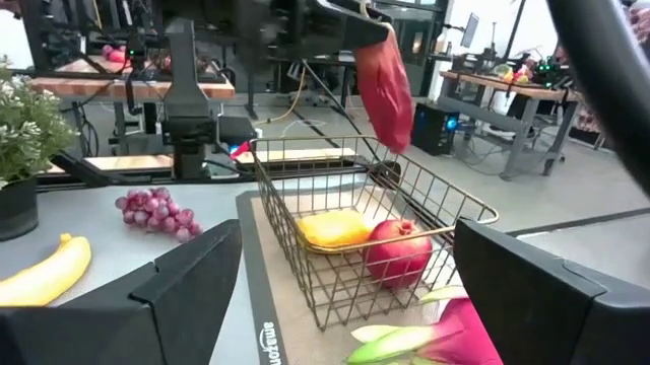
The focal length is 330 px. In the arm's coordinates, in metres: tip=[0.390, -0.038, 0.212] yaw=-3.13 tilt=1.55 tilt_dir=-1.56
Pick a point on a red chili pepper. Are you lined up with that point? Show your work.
Red chili pepper: at (387, 83)
Going straight down, the gripper lands: below the image
Error right in the image ≈ 0.038 m
Error up in the image ≈ 0.188 m
Image right, in the arm's axes = (cos(yaw), sin(yaw)) = (cos(-3.13), sin(-3.13)) = (-1.000, -0.012)
Image up, in the arm's axes = (-sin(yaw), cos(yaw)) = (0.012, -1.000)
Move = error right × image right + error up × image up = 0.038 × (-1.000, -0.012) + 0.188 × (0.012, -1.000) = (-0.036, -0.188) m
New position = tip + move = (0.390, -0.038) + (-0.036, -0.188) = (0.354, -0.226) m
Length of the move = √((-0.036)² + (-0.188)²) = 0.191 m
Lined up (within 0.02 m)? 0.191 ≥ 0.02, so no
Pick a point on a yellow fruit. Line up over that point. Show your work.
Yellow fruit: at (333, 228)
Going straight down, the gripper lands: below the image
Error right in the image ≈ 0.015 m
Error up in the image ≈ 0.263 m
Image right, in the arm's axes = (cos(yaw), sin(yaw)) = (cos(-3.13), sin(-3.13)) = (-1.000, -0.012)
Image up, in the arm's axes = (-sin(yaw), cos(yaw)) = (0.012, -1.000)
Move = error right × image right + error up × image up = 0.015 × (-1.000, -0.012) + 0.263 × (0.012, -1.000) = (-0.012, -0.263) m
New position = tip + move = (0.390, -0.038) + (-0.012, -0.263) = (0.378, -0.301) m
Length of the move = √((-0.012)² + (-0.263)²) = 0.263 m
Already lined up (within 0.02 m)? 0.263 ≥ 0.02, so no
